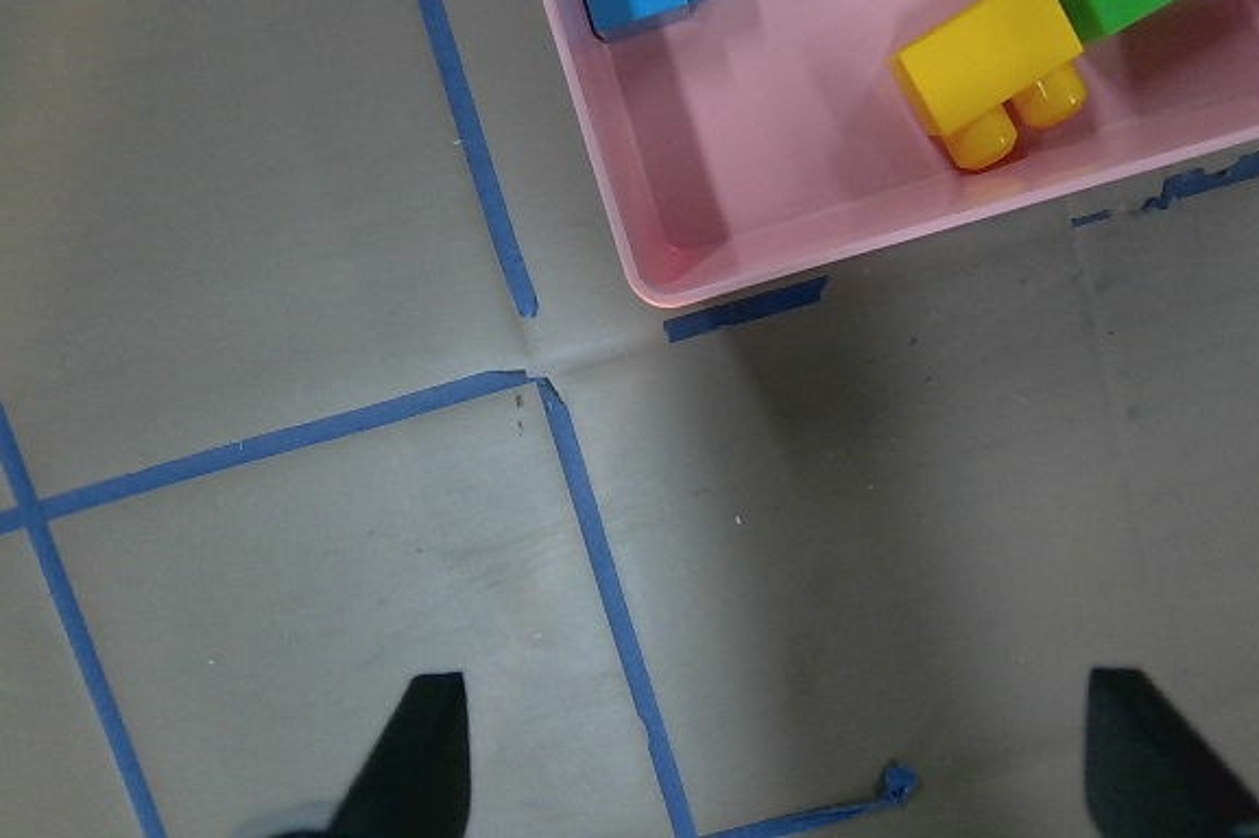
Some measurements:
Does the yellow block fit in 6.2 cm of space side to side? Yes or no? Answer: yes
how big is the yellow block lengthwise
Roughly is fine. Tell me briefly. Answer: That's around 7 cm.
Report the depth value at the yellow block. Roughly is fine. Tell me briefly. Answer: Close to 39 cm.
